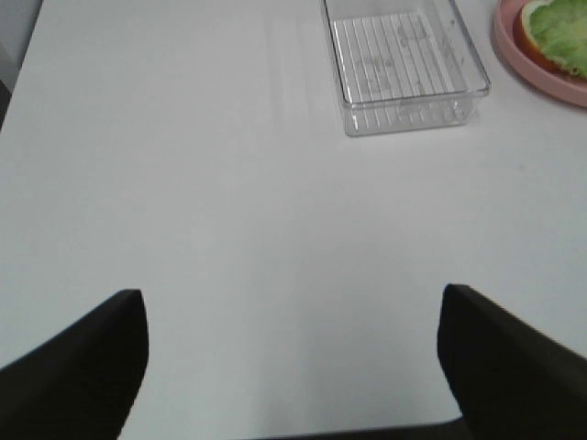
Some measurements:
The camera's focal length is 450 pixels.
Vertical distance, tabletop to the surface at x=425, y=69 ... 0 cm.
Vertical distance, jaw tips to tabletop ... 23 cm.
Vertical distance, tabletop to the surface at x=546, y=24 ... 3 cm.
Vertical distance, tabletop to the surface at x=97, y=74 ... 0 cm.
